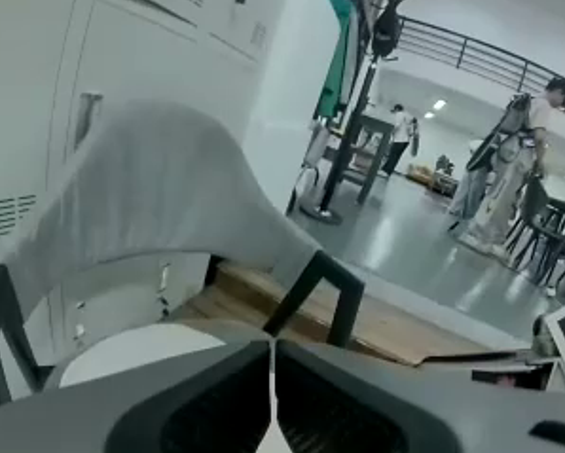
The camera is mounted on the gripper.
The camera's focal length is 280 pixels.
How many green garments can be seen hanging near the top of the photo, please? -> There is one green garment hanging there.
Compared to the spot @ (131, 347), how much farther from the lens is pixel (478, 31)? Report lengths in metres. No need to be exact. -> By about 3.87 m.
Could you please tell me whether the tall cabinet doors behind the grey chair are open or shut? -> Shut
Tell me the distance between the camera and pixel (364, 165). Report lengths in metres. No need to be exact. -> Depth: 2.50 m.
What's the camera's distance to pixel (454, 0)? Report lengths in metres. No need to be exact. -> Close to 4.19 m.
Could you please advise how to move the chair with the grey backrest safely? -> Hold its frame firmly and move it slowly.
